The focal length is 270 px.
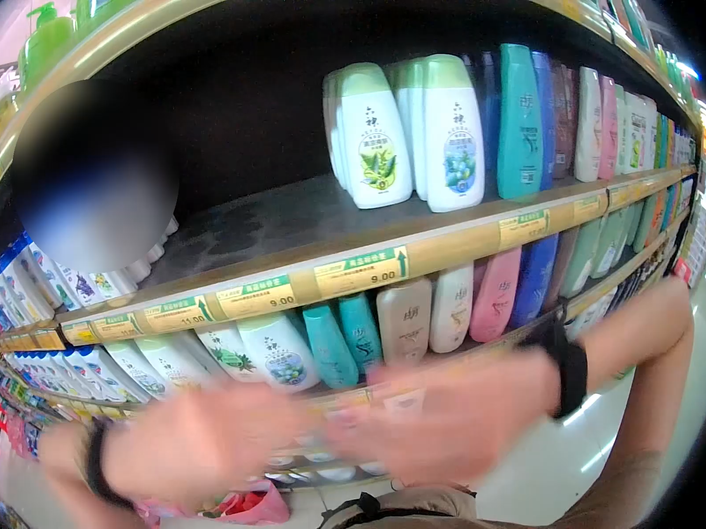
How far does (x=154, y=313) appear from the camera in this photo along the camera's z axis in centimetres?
23.6

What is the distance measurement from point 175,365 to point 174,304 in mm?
179

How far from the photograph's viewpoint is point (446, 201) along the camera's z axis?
0.269 m

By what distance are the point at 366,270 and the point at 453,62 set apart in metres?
0.220

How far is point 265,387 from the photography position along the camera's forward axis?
445mm

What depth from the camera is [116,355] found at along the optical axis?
31.1cm

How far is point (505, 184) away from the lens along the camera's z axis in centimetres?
26.6

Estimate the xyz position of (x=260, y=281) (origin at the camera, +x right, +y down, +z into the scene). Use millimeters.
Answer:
(-86, 16, 243)

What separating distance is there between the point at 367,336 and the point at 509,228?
0.242 metres

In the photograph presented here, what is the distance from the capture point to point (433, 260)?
10.38 inches

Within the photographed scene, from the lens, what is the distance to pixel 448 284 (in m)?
0.359

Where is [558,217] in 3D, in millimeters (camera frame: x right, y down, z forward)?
(265, -57, 269)

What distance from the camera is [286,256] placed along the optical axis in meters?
0.259

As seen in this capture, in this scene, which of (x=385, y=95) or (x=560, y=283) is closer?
(x=385, y=95)

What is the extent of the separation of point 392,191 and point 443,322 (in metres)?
0.216

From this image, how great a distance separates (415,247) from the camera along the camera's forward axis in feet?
0.833

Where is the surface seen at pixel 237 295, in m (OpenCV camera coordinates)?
(-0.110, 0.030, 0.242)

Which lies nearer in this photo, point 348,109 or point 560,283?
point 348,109

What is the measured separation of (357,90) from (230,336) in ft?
1.199

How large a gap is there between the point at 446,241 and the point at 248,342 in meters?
0.276
